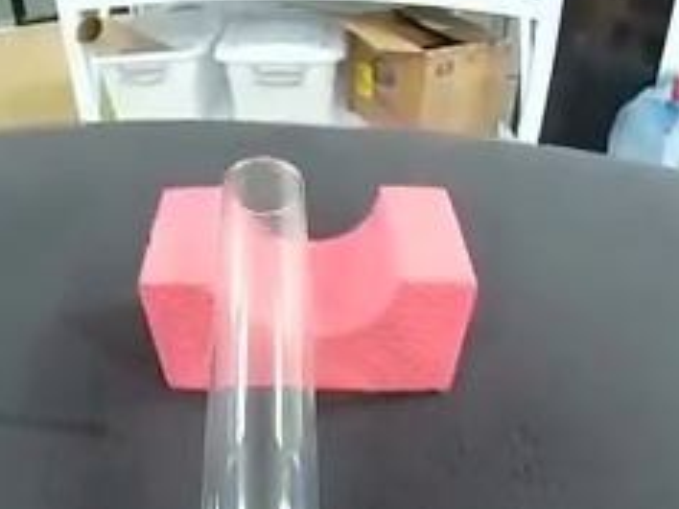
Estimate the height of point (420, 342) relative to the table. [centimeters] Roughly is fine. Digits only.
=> 2
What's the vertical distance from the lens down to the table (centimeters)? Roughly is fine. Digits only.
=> 14
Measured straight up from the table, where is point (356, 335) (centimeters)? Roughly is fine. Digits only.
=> 2
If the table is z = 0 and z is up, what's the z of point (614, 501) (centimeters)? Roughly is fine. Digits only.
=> 0
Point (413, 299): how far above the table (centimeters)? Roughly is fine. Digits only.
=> 4
